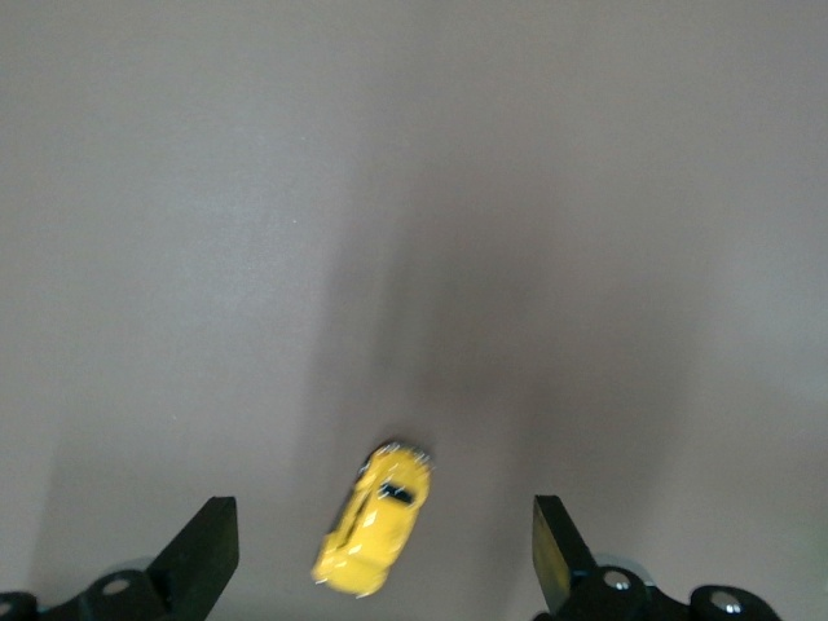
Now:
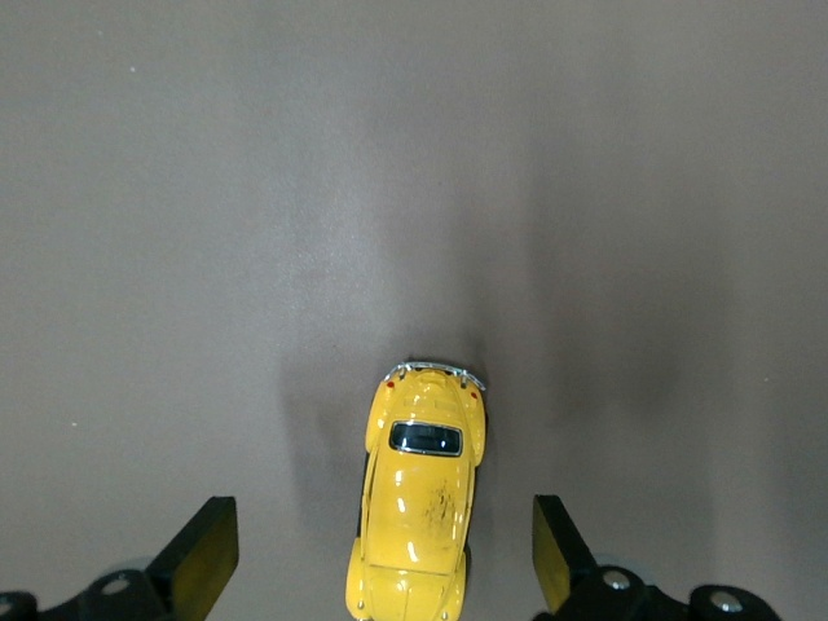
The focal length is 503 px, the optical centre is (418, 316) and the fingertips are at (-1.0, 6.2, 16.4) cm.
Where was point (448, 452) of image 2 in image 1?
[409, 500]
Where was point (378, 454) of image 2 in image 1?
[368, 496]
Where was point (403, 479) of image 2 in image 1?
[376, 514]
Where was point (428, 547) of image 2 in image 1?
[380, 552]
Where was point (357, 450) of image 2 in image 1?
[349, 475]
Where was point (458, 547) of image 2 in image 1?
[396, 554]
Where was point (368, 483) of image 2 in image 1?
[355, 506]
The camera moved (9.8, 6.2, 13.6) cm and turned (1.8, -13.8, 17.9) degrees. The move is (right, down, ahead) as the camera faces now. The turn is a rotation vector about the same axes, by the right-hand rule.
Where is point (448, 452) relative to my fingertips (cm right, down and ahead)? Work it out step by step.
Same point in image 1: (409, 500)
Lens distortion: small
Without the rotation = (409, 500) rotated by (-1.8, 13.8, -17.9) degrees = (594, 500)
Parallax in x = 594 - 448 = 146 px
Pixels from centre = 594 - 418 = 176 px
Depth = (focal length * move right - pixels from centre * move ahead) / parallax = (503 * 9.8 - 176 * 13.6) / 146 = (4929.4 - 2393.6) / 146 = 2535.8 / 146 = 17.4 cm
Right of the camera = (x - centre x) * depth / focal length = (448 - 418) * 17.4 / 503 = 1.0 cm
Down from the camera = (y - centre y) * depth / focal length = (452 - 316) * 17.4 / 503 = 4.7 cm
From the fingertips = (right, down, depth) - fingertips = (1.0, 4.7, 17.4) - (-1.0, 6.2, 16.4) = (2.0, -1.5, 1.0) cm
Would closing now pinch that exact spot? maybe
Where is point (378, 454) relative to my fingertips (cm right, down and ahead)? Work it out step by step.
Same point in image 1: (368, 496)
Lens distortion: small
Without the rotation = (368, 496) rotated by (-1.8, 13.8, -17.9) degrees = (550, 505)
Parallax in x = 550 - 378 = 172 px
Pixels from centre = 550 - 418 = 132 px
Depth = (focal length * move right - pixels from centre * move ahead) / parallax = (503 * 9.8 - 132 * 13.6) / 172 = (4929.4 - 1795.2) / 172 = 3134.2 / 172 = 18.2 cm
Right of the camera = (x - centre x) * depth / focal length = (378 - 418) * 18.2 / 503 = -1.4 cm
Down from the camera = (y - centre y) * depth / focal length = (454 - 316) * 18.2 / 503 = 5.0 cm
From the fingertips = (right, down, depth) - fingertips = (-1.4, 5.0, 18.2) - (-1.0, 6.2, 16.4) = (-0.4, -1.2, 1.8) cm
Would closing now pinch that exact spot? no
